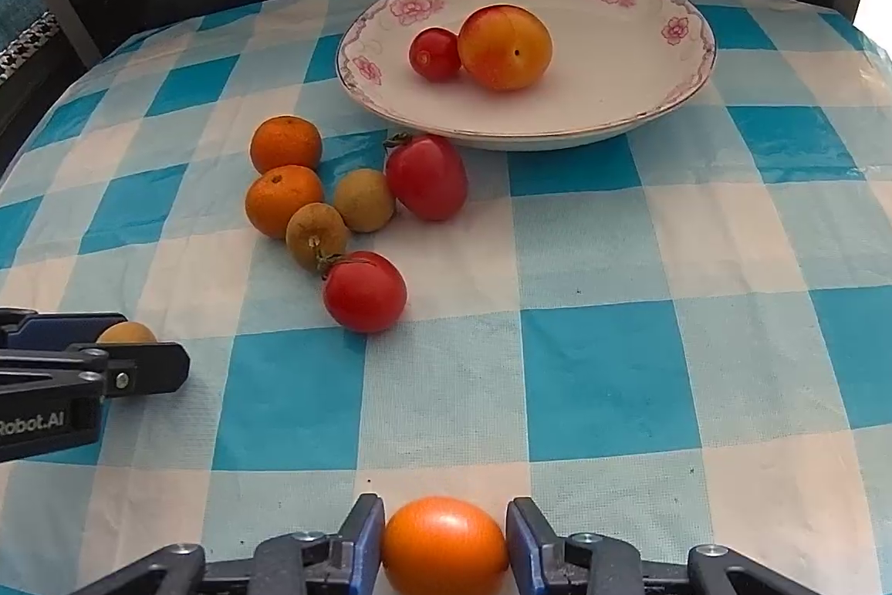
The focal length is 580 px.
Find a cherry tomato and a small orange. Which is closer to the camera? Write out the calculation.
Cherry tomato: pixel (363, 291), depth ≈ 19.3 cm
Small orange: pixel (444, 552), depth ≈ 12.4 cm
Compare the depths: 12.4 < 19.3
Answer: small orange
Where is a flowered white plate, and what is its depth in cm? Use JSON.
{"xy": [633, 47], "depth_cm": 25.0}
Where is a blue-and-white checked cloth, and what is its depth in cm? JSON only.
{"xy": [736, 319], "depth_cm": 18.5}
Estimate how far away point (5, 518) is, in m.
0.19
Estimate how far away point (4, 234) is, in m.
0.28
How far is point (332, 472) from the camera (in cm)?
18.7
